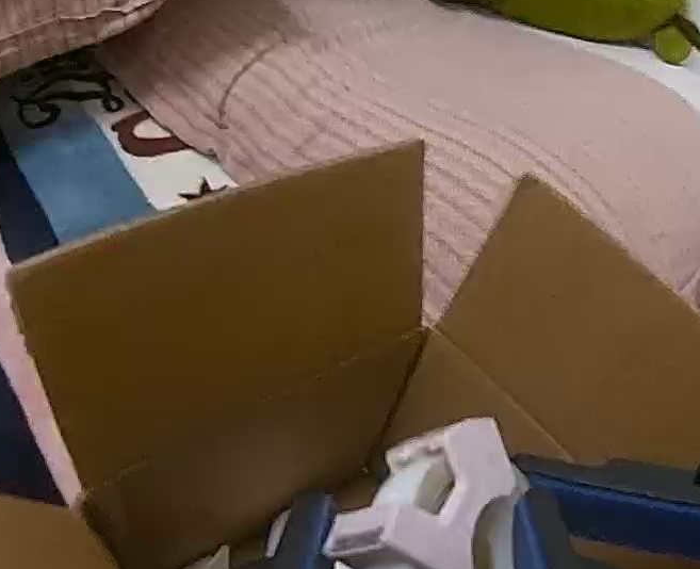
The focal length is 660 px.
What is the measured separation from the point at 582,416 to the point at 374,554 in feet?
0.407

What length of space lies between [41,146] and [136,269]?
0.335 metres

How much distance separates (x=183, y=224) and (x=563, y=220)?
0.109 metres

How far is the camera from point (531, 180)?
0.193m

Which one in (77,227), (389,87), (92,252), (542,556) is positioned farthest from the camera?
(389,87)

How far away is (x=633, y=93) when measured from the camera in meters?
0.439

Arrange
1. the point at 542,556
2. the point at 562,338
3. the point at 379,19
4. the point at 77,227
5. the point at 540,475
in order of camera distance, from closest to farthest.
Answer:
the point at 542,556, the point at 540,475, the point at 562,338, the point at 77,227, the point at 379,19

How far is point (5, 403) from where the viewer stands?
0.288m

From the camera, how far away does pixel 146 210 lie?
1.319ft

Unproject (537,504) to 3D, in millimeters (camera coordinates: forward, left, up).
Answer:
(106, -32, -38)

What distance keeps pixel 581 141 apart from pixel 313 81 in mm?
176

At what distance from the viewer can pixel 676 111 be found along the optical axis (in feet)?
1.423

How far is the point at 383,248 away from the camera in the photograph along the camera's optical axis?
207 millimetres

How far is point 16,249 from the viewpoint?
358mm

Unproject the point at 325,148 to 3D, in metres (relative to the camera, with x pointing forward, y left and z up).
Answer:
(0.394, 0.016, 0.083)

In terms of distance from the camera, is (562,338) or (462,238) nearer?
(562,338)

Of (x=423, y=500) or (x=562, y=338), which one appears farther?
(x=562, y=338)

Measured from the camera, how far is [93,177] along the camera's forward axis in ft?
1.359

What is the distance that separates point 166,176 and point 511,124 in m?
0.227

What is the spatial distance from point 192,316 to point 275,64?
30.4cm

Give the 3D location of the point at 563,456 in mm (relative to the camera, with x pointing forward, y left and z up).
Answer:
(207, -71, -58)

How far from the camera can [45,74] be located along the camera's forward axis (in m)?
0.481

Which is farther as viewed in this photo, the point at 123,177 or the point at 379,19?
the point at 379,19
